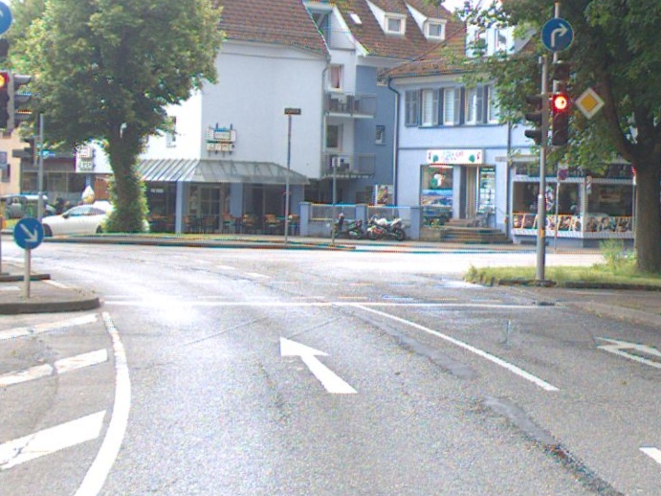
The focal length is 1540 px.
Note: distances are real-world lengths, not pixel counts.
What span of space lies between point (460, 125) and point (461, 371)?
55.5 m

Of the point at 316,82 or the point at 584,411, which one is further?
the point at 316,82

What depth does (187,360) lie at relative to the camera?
598 inches

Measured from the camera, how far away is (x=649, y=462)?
904 centimetres

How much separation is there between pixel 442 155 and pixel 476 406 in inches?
2303

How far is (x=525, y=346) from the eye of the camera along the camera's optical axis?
634 inches

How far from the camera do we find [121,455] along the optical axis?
9600 millimetres

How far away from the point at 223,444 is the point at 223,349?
241 inches

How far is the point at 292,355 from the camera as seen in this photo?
15.4 m

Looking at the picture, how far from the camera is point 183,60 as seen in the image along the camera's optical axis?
55692 mm

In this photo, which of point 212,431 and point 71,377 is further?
point 71,377

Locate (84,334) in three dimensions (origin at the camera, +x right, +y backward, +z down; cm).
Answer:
(-270, -1766, 91)

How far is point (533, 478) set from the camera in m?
8.68

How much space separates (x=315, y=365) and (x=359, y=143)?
211ft

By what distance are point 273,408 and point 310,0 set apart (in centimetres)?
6884

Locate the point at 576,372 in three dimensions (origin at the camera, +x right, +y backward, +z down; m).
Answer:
(2.20, -13.73, 1.07)

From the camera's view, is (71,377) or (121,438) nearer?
(121,438)

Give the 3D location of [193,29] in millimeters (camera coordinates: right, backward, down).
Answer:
(-4523, -52488, -6976)

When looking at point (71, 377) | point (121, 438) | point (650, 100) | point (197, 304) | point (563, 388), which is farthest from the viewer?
point (650, 100)

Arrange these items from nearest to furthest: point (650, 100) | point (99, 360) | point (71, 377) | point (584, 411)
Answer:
point (584, 411) < point (71, 377) < point (99, 360) < point (650, 100)

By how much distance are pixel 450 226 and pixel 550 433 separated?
186 feet

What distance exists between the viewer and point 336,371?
14018 millimetres

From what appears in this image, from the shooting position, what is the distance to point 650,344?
16.5m
